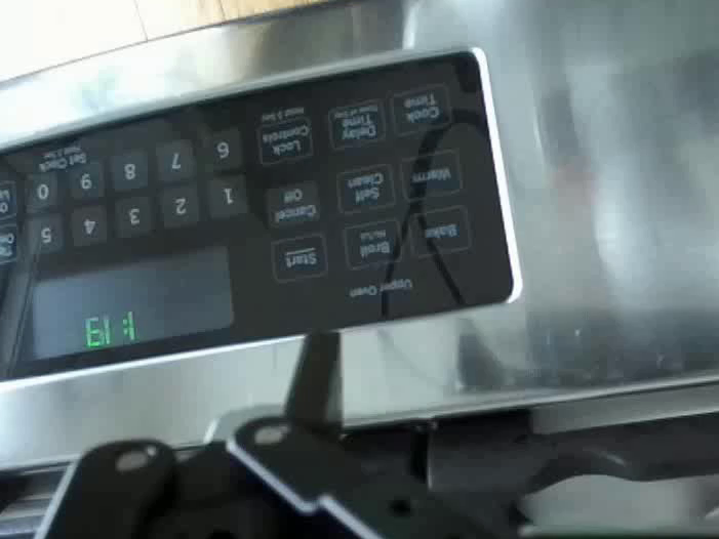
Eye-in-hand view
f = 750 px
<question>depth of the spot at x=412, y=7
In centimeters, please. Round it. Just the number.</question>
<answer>26</answer>
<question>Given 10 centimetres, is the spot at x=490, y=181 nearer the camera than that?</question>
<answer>Nope</answer>
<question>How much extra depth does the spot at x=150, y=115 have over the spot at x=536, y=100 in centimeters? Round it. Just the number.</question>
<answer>4</answer>
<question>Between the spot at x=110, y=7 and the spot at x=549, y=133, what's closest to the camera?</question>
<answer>spot at x=549, y=133</answer>
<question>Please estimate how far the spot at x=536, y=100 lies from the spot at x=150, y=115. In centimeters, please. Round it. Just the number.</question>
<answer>14</answer>
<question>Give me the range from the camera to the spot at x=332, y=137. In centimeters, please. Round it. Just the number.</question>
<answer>26</answer>
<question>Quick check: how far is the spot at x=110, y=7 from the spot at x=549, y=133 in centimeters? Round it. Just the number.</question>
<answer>131</answer>
